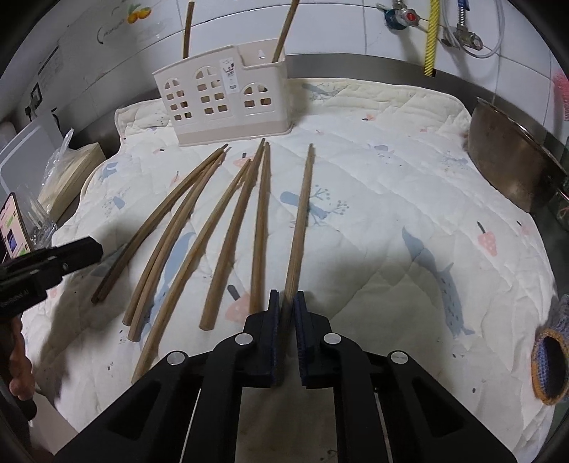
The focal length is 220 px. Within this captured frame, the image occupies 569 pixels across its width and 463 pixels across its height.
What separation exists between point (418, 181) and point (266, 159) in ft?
0.549

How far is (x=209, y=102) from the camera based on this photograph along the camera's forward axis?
247 millimetres

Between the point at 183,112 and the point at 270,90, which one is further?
the point at 183,112

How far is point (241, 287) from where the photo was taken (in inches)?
5.53

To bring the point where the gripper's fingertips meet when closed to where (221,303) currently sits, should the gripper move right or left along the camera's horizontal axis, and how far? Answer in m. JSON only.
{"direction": "left", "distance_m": 0.041}

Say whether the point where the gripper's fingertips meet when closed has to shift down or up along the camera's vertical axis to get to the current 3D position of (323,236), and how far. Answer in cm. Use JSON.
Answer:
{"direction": "up", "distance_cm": 4.1}

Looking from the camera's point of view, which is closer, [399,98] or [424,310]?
[424,310]

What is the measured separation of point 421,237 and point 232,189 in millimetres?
173

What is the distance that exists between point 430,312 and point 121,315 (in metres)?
0.224

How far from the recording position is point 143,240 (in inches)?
7.23

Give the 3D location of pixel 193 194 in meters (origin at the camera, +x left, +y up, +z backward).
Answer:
(0.092, 0.049, -0.208)

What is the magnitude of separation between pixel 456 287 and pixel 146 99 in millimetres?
575

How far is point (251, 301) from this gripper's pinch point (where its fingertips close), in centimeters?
2.1

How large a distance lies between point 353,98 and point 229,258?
33.6cm

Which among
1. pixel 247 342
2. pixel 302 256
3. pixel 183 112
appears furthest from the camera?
pixel 183 112

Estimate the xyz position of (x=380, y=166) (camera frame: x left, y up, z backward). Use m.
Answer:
(-0.105, 0.082, -0.212)

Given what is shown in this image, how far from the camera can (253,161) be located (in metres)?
0.231

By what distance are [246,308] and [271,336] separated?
54 millimetres

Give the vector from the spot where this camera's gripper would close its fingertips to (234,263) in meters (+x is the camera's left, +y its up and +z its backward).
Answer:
(0.036, 0.021, -0.023)

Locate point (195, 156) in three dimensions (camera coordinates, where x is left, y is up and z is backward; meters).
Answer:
(0.125, 0.122, -0.278)

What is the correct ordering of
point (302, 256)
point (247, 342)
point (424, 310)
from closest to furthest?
point (247, 342) < point (424, 310) < point (302, 256)

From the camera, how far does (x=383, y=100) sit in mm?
293

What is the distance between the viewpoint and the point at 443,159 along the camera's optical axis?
217mm

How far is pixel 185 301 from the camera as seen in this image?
5.37 inches

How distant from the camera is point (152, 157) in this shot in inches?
12.13

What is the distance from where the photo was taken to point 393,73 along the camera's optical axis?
26.3 cm
